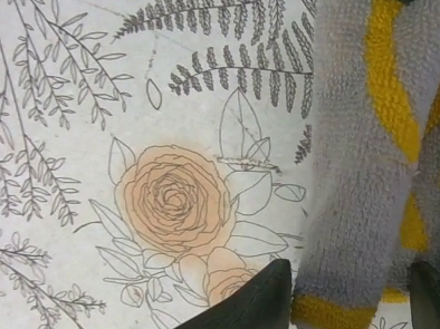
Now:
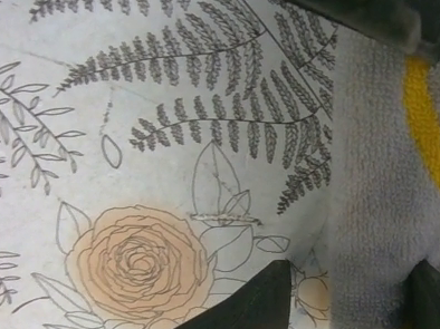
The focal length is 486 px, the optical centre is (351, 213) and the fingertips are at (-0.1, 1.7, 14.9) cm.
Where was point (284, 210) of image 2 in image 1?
[301, 159]
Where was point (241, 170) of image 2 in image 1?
[263, 117]
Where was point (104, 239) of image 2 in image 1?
[145, 174]
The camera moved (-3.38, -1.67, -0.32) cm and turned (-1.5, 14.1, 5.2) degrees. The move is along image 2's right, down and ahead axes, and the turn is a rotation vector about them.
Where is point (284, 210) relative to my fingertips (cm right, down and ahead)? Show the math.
Match in image 1: (301, 159)
Lens distortion: small
Without the rotation = (301, 159) rotated by (1.5, -14.1, -5.2) degrees = (168, 153)
Disparity in x = 168 − 284 = -116 px
Pixels from centre = 168 − 351 = -183 px
Depth = (focal length × move right − pixels from centre × move ahead) ÷ disparity = (486 × (-3.38) − (-183) × (-0.32)) ÷ (-116) = (-1642.68 − 58.56) ÷ (-116) = -1701.24 ÷ (-116) = 14.7 cm
Right of the camera = (x − centre x) × depth ÷ focal length = (284 − 351) × 14.7 ÷ 486 = -2.0 cm
Down from the camera = (y − centre y) × depth ÷ focal length = (210 − 213) × 14.7 ÷ 486 = -0.1 cm
From the fingertips = (right, down, depth) − fingertips = (-2.0, -0.1, 14.7) − (-0.1, 1.7, 14.9) = (-1.9, -1.8, -0.2) cm
Between the fingers? maybe
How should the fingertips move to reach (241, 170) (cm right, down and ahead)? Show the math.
Match in image 1: (263, 117)
Lens distortion: small
Without the rotation = (263, 117) rotated by (1.5, -14.1, -5.2) degrees = (120, 110)
Disparity in x = 120 − 241 = -121 px
Pixels from centre = 120 − 351 = -231 px
Depth = (focal length × move right − pixels from centre × move ahead) ÷ disparity = (486 × (-3.38) − (-231) × (-0.32)) ÷ (-121) = (-1642.68 − 73.92) ÷ (-121) = -1716.6 ÷ (-121) = 14.2 cm
Right of the camera = (x − centre x) × depth ÷ focal length = (241 − 351) × 14.2 ÷ 486 = -3.2 cm
Down from the camera = (y − centre y) × depth ÷ focal length = (170 − 213) × 14.2 ÷ 486 = -1.3 cm
From the fingertips = (right, down, depth) − fingertips = (-3.2, -1.3, 14.2) − (-0.1, 1.7, 14.9) = (-3.1, -3.0, -0.7) cm
Between the fingers? no
